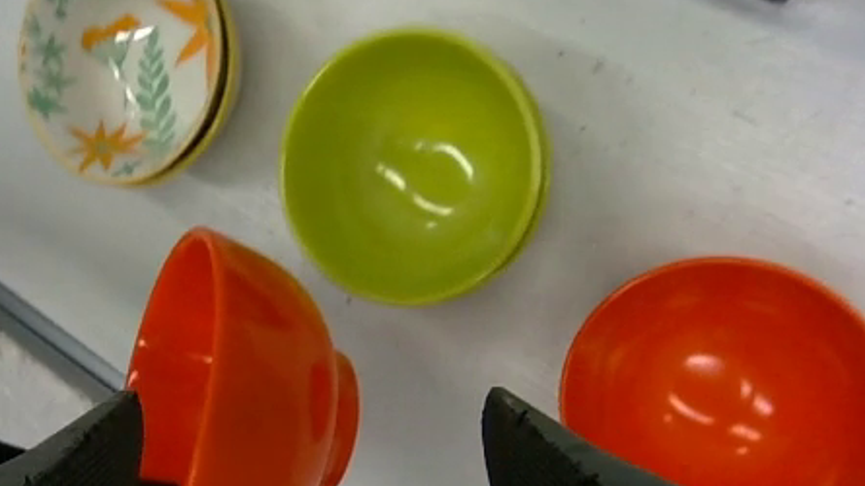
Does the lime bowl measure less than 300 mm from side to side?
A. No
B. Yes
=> B
